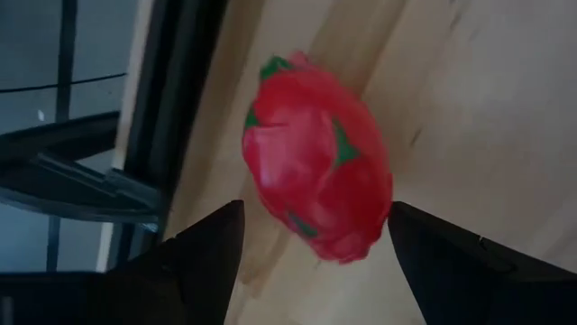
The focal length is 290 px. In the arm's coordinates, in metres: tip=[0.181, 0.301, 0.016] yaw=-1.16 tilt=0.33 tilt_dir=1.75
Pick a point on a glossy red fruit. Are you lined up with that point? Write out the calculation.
Glossy red fruit: pixel (317, 186)
Spot straight below the gripper: (317, 216)
Gap right in the image ≈ 0.004 m
Gap up in the image ≈ 0.019 m
Image right, in the arm's axes = (cos(yaw), sin(yaw)) = (cos(-1.16), sin(-1.16)) = (0.399, -0.917)
Image up, in the arm's axes = (-sin(yaw), cos(yaw)) = (0.917, 0.399)
Move = gap right × image right + gap up × image up = 0.004 × (0.399, -0.917) + 0.019 × (0.917, 0.399) = (0.019, 0.004) m
Target = tip + move = (0.181, 0.301) + (0.019, 0.004) = (0.200, 0.305) m
Distance to move = √(0.019² + 0.004²) = 0.019 m
Lined up (within 0.02 m)? 0.019 < 0.02, so yes
